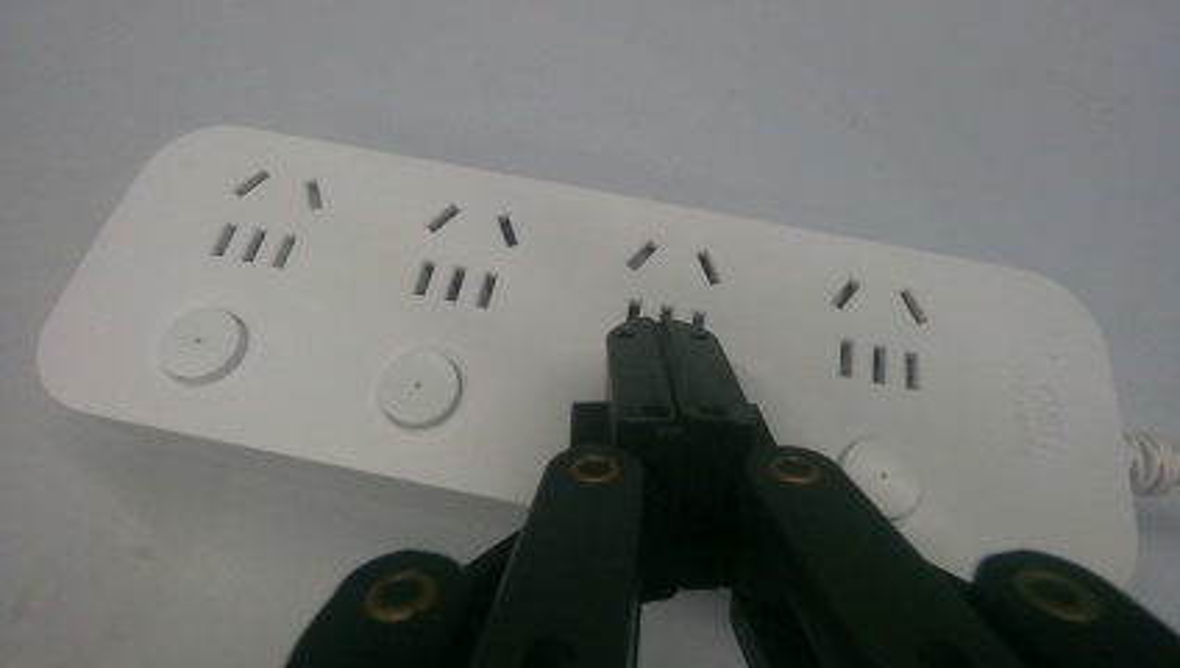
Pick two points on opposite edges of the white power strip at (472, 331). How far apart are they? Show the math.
True size: about 20.0 cm
Endpoints: (83, 261), (1121, 448)
Apparent size = sqrt((1121 - 83)^2 + (448 - 261)^2) = 1055 px
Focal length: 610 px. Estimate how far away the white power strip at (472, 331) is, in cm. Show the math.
Distance = focal length * true size / apparent size = 610 * 20.0 / 1055 = 11.6 cm
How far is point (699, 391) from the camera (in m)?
0.08
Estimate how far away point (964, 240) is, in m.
0.17
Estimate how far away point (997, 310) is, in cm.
12.1
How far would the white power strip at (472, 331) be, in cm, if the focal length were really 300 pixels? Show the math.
Distance = focal length * true size / apparent size = 300 * 20.0 / 1055 = 5.7 cm
